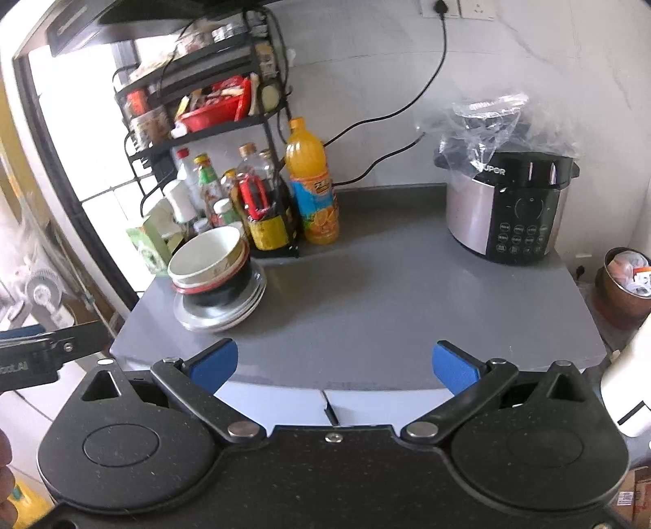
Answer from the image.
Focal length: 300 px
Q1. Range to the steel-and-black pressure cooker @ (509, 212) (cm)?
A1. 44.6 centimetres or so.

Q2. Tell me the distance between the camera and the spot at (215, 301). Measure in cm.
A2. About 52.0 centimetres from the camera.

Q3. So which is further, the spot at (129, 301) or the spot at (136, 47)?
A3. It would be the spot at (129, 301).

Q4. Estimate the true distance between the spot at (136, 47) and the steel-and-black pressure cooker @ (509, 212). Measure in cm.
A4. Estimated: 100.7 centimetres.

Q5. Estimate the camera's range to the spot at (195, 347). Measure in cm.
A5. Close to 53.1 centimetres.

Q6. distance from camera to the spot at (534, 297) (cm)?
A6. Roughly 47.5 centimetres.

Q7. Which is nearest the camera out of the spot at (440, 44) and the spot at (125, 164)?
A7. The nearer one is the spot at (440, 44).

